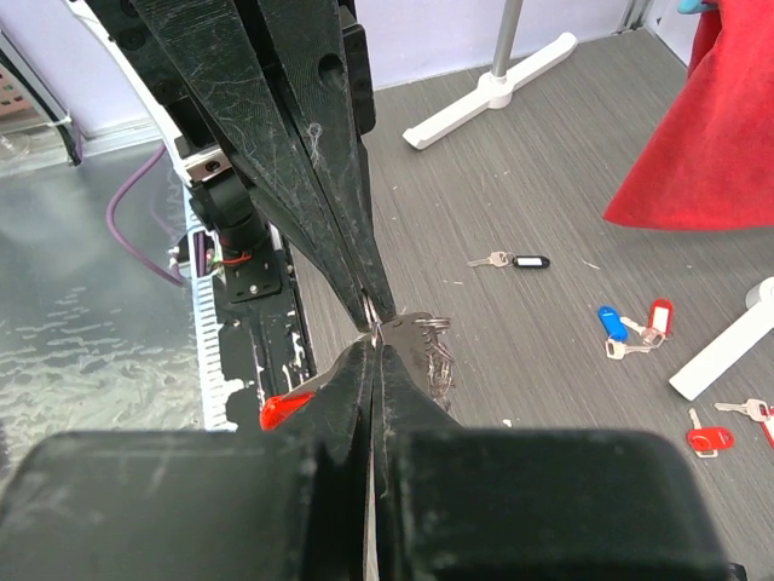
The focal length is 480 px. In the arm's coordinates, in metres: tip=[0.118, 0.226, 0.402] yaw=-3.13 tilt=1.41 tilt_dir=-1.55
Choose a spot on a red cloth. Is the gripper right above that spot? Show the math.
Red cloth: at (703, 176)
Where the gripper would land: (395, 507)
Gap right in the image ~ 0.284 m
Gap up in the image ~ 0.248 m
Image right, in the arm's axes = (cos(yaw), sin(yaw)) = (cos(-3.13), sin(-3.13)) = (-1.000, -0.012)
Image up, in the arm's axes = (-sin(yaw), cos(yaw)) = (0.012, -1.000)
Move = gap right * image right + gap up * image up = 0.284 * (-1.000, -0.012) + 0.248 * (0.012, -1.000) = (-0.281, -0.251) m
Target = tip + move = (0.118, 0.226) + (-0.281, -0.251) = (-0.163, -0.025) m
Length of the move = sqrt((-0.281)**2 + (-0.251)**2) = 0.377 m
Lined up (within 0.02 m)? 0.377 >= 0.02, so no
